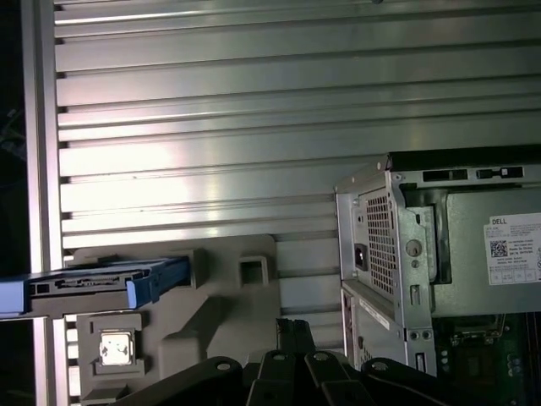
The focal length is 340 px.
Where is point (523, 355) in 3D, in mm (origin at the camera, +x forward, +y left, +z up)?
(338, -258, -151)

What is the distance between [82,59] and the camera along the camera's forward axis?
37.4 cm

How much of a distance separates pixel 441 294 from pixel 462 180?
2.78 inches

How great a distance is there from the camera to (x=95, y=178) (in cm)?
36.9

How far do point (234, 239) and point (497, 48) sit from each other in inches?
14.36

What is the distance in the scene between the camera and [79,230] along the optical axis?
36.5 centimetres

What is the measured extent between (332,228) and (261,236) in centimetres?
7.8

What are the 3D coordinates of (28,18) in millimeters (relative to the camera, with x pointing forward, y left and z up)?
(376, 275, 215)

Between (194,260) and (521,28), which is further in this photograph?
(521,28)

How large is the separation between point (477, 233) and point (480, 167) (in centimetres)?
4.1

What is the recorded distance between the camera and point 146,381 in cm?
34.7

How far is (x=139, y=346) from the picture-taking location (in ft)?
1.15

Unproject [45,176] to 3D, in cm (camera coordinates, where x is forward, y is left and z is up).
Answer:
(37.0, 25.2, 3.5)

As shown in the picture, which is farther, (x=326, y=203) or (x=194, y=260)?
(x=326, y=203)

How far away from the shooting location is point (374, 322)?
24.6 cm

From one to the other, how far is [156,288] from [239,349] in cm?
16.2

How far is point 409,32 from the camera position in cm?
37.4

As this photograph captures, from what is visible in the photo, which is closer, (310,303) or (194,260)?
(194,260)

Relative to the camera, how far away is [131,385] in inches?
13.68

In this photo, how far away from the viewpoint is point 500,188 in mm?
206

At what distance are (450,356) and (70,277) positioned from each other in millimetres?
353
